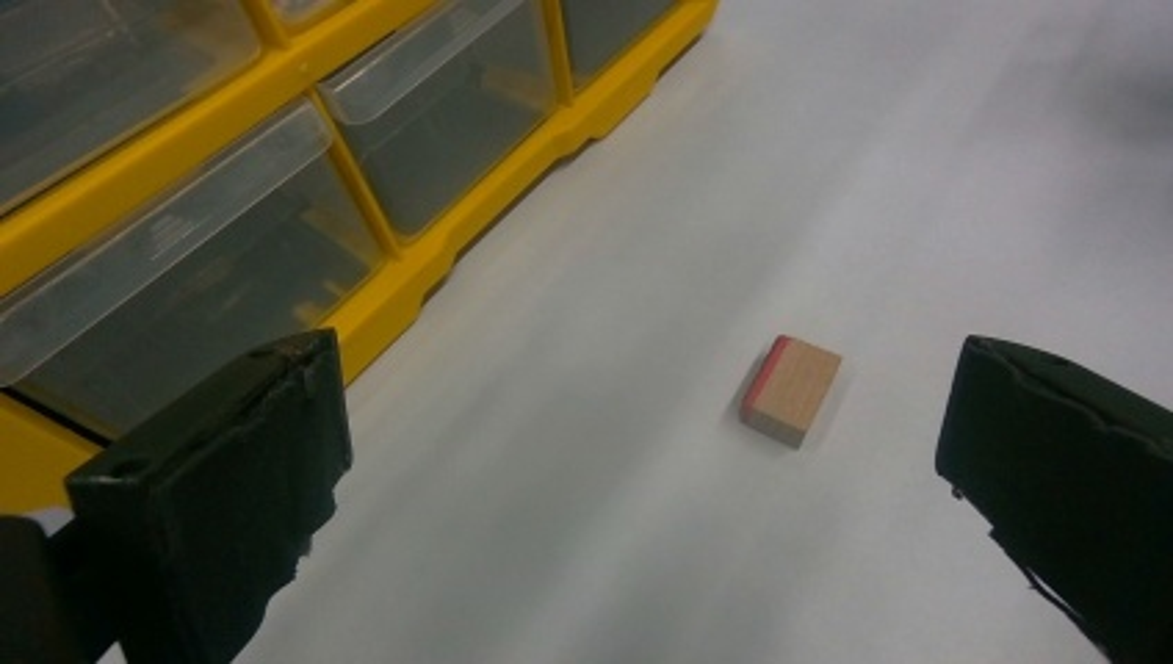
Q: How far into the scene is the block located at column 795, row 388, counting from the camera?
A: 21.5 centimetres
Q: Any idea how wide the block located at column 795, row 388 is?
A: 2.7 centimetres
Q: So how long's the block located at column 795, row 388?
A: 3.8 centimetres
